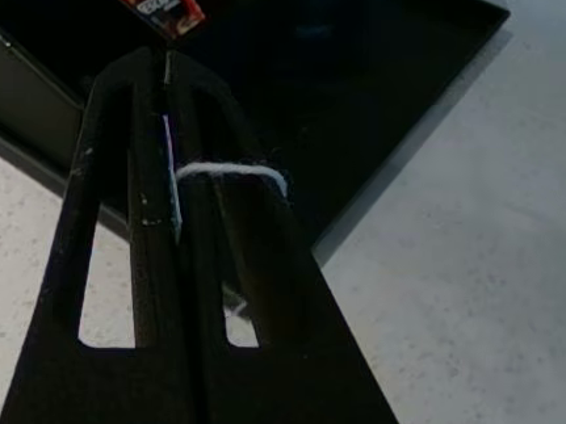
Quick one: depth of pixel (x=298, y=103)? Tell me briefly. It's roughly 547 millimetres from the lens.
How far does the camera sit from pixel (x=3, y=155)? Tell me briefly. I'd say 464 millimetres.
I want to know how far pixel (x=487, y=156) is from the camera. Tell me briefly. I'd say 561 millimetres.
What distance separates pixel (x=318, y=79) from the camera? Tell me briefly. I'd estimate 566 millimetres.
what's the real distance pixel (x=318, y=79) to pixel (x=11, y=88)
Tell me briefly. Just about 214 millimetres.
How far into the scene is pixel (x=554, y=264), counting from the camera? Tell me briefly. Depth: 510 millimetres.
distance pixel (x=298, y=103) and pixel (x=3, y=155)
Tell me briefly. approx 189 millimetres
